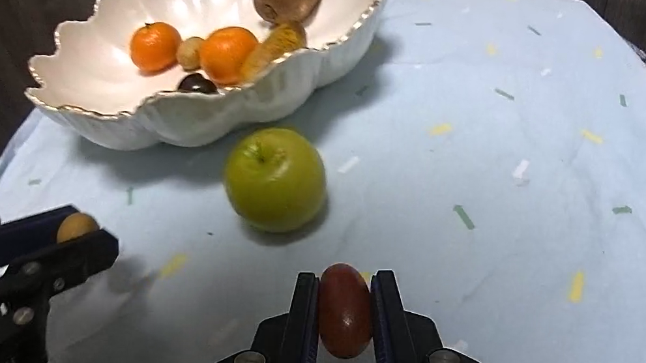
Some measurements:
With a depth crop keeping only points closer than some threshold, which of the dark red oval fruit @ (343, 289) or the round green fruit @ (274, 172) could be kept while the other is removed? The dark red oval fruit
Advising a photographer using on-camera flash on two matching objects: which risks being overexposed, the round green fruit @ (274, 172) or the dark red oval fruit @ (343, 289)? The dark red oval fruit
